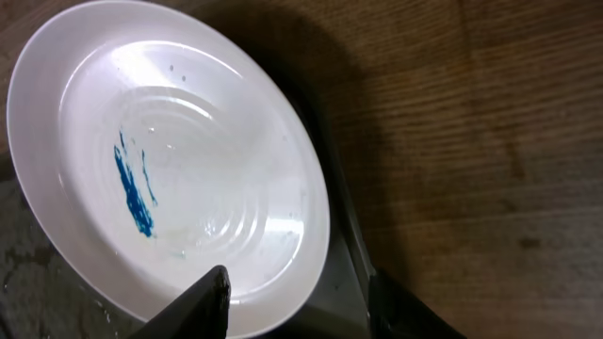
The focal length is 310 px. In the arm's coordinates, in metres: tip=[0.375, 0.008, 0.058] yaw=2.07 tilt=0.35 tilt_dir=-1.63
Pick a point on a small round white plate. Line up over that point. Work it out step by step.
Small round white plate: at (189, 213)
Going straight down, the gripper lands at: (337, 206)
Error right in the image ≈ -0.085 m
Error up in the image ≈ -0.012 m
Image right, in the arm's axes = (cos(yaw), sin(yaw)) = (cos(2.07), sin(2.07)) = (-0.479, 0.878)
Image up, in the arm's axes = (-sin(yaw), cos(yaw)) = (-0.878, -0.479)
Move = error right × image right + error up × image up = -0.085 × (-0.479, 0.878) + (-0.012) × (-0.878, -0.479) = (0.051, -0.069) m
New position = tip + move = (0.375, 0.008) + (0.051, -0.069) = (0.426, -0.061) m
Length of the move = √(0.051² + (-0.069)²) = 0.086 m
Lined up already (within 0.02 m)? 0.086 ≥ 0.02, so no
